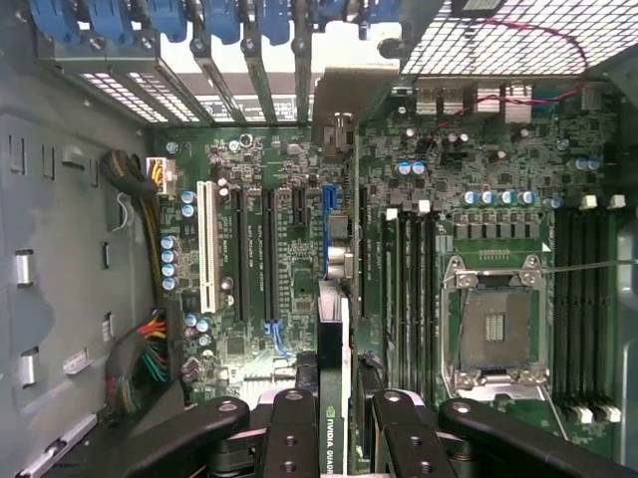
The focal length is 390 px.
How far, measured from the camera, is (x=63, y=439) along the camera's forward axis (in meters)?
0.165

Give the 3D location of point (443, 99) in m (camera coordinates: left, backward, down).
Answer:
(-0.082, -0.255, -0.094)

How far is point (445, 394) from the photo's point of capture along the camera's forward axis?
0.910ft

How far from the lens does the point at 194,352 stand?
0.269 m

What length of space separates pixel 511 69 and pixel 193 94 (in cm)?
18.0

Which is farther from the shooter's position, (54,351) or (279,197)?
(279,197)

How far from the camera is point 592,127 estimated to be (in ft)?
0.904

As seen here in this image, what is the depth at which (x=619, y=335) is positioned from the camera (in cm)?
27.8

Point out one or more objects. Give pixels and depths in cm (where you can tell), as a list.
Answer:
- gpu (334, 334)
- motherboard (290, 160): 26.8 cm

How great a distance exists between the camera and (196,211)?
0.864ft

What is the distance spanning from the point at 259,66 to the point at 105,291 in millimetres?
141

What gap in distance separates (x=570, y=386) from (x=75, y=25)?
13.97 inches

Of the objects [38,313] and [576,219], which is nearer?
[38,313]

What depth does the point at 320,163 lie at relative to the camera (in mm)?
268

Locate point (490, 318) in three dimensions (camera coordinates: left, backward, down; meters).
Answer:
(-0.122, -0.276, 0.053)

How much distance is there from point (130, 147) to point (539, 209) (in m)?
0.277

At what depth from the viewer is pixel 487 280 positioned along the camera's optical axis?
27.5cm
